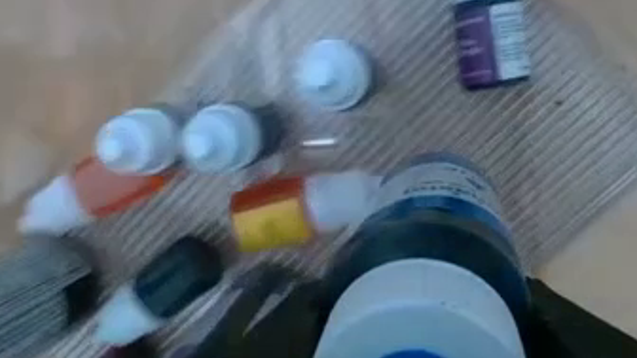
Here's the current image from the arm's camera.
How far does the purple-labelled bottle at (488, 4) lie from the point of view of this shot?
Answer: Roughly 17.1 cm from the viewpoint.
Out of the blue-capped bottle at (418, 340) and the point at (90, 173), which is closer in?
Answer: The blue-capped bottle at (418, 340) is the nearer one.
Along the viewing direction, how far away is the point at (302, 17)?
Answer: Its depth is about 19.0 cm.
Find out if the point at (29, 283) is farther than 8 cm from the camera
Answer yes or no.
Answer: Yes.
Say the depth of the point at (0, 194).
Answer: It's 22.1 cm away.
